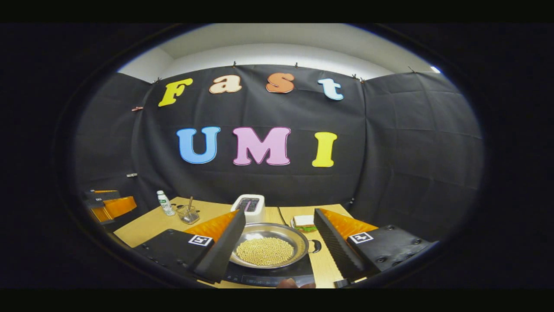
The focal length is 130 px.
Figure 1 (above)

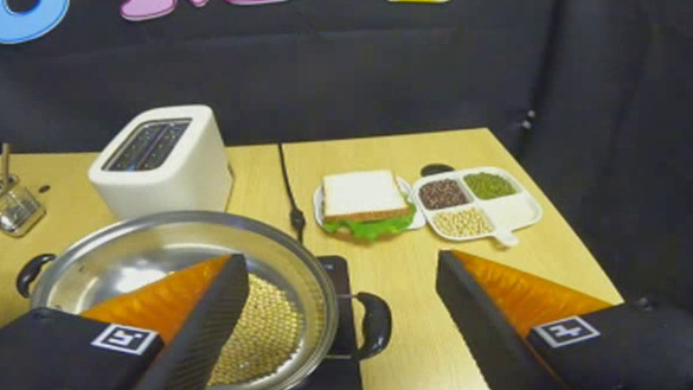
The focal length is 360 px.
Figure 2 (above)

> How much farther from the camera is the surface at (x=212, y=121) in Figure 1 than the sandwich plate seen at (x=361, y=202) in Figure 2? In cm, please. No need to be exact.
29 cm
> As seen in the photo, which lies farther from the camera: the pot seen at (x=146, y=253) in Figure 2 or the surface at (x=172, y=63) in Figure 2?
The surface at (x=172, y=63) in Figure 2
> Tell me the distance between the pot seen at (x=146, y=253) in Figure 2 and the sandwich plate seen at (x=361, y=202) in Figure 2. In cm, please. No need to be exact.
26 cm
